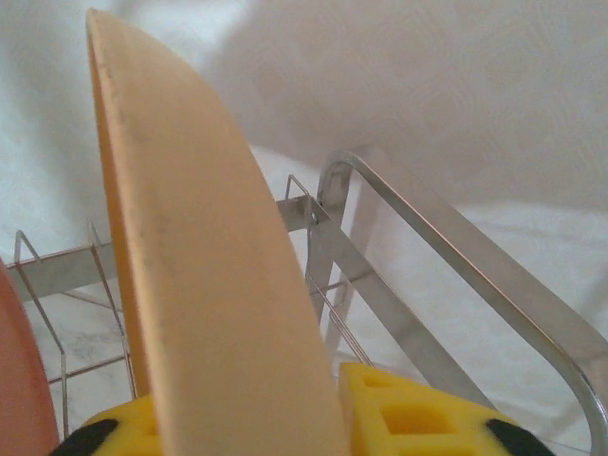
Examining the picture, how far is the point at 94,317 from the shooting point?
58.9 cm

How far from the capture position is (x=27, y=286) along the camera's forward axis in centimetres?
20.1

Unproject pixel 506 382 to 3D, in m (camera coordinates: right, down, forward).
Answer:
(0.237, 0.181, 0.458)

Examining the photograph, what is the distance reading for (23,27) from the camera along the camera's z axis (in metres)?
0.321

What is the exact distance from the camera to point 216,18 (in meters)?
0.273

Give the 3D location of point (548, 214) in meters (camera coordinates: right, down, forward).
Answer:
(0.191, -0.011, 0.306)

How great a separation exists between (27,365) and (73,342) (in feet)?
1.577

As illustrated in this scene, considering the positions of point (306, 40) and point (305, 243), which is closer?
point (306, 40)

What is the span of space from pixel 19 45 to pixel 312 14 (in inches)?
10.34

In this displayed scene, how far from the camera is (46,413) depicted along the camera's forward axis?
15.4 cm

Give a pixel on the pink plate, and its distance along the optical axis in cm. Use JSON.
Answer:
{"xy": [6, 386], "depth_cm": 13.4}

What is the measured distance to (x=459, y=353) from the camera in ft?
1.468

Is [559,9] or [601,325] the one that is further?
[601,325]

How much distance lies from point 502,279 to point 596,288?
0.260 m

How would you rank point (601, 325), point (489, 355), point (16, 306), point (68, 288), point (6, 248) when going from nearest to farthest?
point (16, 306)
point (68, 288)
point (601, 325)
point (489, 355)
point (6, 248)

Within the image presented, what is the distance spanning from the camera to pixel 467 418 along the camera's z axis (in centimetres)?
6.4

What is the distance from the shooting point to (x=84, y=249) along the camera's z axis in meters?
0.210

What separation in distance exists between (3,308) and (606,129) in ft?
1.115
